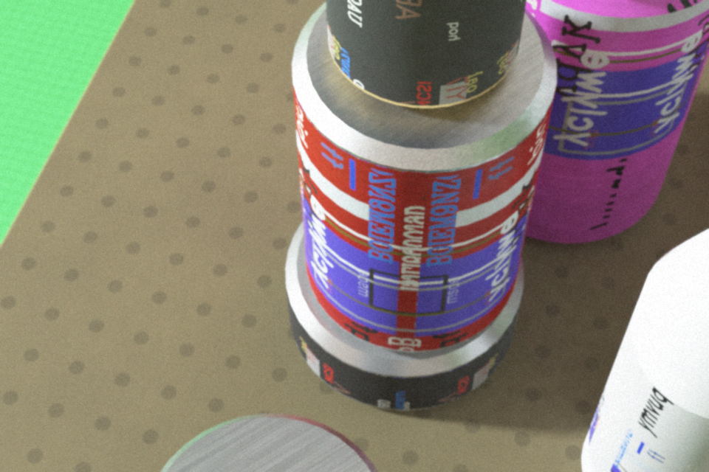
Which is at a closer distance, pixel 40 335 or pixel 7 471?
pixel 7 471

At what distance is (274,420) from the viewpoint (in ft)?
0.991

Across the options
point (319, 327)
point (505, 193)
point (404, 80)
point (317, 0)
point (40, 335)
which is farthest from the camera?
point (317, 0)

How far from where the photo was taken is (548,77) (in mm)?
330

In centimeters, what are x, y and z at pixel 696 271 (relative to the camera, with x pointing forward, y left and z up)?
(30.9, -8.8, -0.9)

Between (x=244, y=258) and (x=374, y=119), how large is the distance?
160 mm

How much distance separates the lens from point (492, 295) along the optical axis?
1.272 ft

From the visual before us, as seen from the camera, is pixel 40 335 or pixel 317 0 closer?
pixel 40 335

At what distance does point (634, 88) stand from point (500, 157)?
0.296 feet

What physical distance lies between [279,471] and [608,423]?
0.128m

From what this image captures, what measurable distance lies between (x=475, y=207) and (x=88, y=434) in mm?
177

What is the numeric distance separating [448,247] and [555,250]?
13.2 cm

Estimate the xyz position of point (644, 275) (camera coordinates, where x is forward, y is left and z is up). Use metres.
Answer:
(0.462, -0.112, -0.015)

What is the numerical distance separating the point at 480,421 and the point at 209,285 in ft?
0.380

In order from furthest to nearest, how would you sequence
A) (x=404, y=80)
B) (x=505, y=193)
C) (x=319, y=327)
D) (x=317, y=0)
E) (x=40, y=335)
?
(x=317, y=0) → (x=40, y=335) → (x=319, y=327) → (x=505, y=193) → (x=404, y=80)

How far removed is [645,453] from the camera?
36.2cm

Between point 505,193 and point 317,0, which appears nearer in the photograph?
point 505,193

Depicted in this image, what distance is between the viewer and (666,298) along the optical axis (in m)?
0.319

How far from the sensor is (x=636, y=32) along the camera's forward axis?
0.365m

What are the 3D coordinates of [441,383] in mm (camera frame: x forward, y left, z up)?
(413, -30, -51)

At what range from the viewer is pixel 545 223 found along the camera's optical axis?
1.492 ft

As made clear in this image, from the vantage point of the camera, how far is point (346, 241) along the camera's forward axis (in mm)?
357

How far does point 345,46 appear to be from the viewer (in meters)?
0.312
